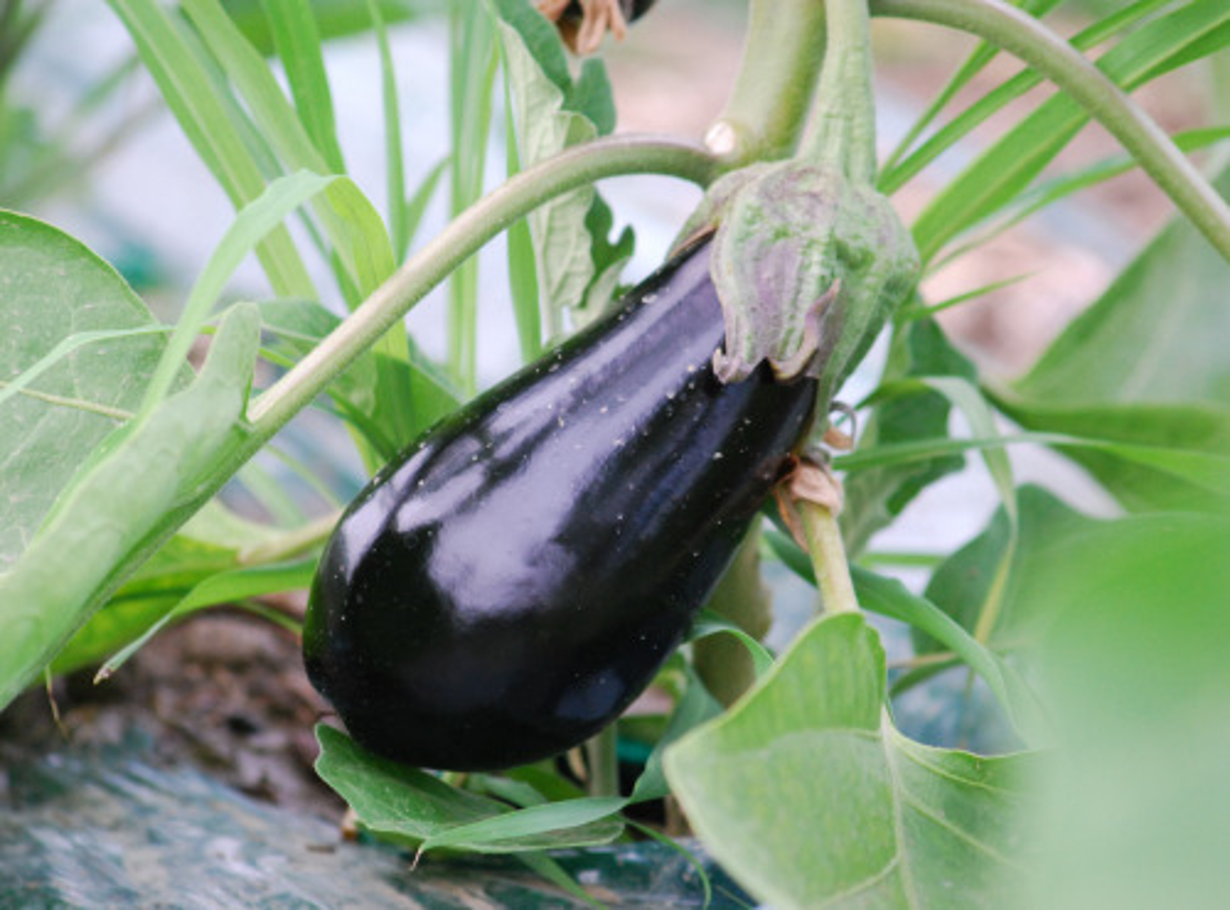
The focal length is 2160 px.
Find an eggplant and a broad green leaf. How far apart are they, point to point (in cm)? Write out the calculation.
Eggplant: at (549, 537), depth ≈ 52.1 cm
Broad green leaf: at (451, 807), depth ≈ 54.8 cm
Offset across the image ≈ 7.4 cm
Depth offset = 54.8 - 52.1 = 2.7 cm
Straight-line distance = sqrt(offset across the image^2 + depth offset^2) = sqrt(7.4^2 + 2.7^2) = 7.9 cm
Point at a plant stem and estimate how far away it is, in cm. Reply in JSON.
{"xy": [463, 249], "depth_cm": 53.5}
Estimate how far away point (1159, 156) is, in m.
0.576
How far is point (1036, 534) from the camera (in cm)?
70.1
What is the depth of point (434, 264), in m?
0.526
